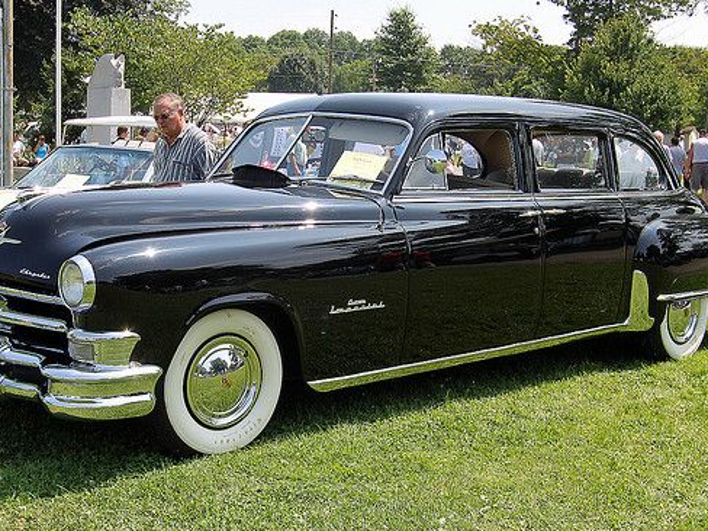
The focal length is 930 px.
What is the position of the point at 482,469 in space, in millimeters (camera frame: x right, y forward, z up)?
(624, 4562, -992)

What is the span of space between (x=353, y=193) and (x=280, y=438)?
1.43 metres

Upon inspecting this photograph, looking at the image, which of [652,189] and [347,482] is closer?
[347,482]

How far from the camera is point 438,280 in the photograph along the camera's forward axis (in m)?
5.28

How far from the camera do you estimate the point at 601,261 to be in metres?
6.31

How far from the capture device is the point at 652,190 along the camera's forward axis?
23.2ft

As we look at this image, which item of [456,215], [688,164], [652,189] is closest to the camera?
[456,215]

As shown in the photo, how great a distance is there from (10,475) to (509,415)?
2788 millimetres

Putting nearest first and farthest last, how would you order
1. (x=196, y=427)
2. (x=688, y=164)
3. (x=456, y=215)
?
(x=196, y=427) → (x=456, y=215) → (x=688, y=164)

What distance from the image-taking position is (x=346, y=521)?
152 inches

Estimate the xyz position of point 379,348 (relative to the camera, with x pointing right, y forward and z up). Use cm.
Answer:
(14, 507, -45)

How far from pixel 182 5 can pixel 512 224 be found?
42.9m

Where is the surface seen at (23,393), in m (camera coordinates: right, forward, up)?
(-1.50, 4.18, -0.59)

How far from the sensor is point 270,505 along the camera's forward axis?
3.98 meters

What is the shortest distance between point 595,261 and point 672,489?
2122 mm

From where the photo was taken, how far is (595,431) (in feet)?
17.1

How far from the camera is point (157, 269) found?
4.19m

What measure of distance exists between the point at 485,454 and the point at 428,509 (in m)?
0.85

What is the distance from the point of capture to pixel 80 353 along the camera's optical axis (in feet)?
13.4

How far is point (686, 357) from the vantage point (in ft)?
23.5

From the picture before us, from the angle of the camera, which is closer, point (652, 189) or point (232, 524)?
point (232, 524)

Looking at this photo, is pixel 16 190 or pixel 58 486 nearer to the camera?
pixel 58 486

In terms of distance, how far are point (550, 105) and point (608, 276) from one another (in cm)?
125
